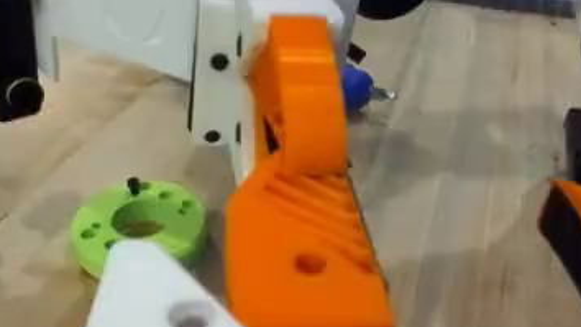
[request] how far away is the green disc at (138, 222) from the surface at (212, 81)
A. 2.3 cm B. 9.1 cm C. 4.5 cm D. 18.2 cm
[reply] D
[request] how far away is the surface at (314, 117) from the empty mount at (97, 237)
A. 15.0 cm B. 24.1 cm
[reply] B
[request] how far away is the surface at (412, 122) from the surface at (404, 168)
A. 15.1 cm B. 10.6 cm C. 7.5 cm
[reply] C
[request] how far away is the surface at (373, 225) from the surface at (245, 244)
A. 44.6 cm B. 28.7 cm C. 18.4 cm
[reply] B
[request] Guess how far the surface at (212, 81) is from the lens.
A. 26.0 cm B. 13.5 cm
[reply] A
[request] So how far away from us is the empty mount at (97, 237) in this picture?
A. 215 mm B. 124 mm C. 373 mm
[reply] C
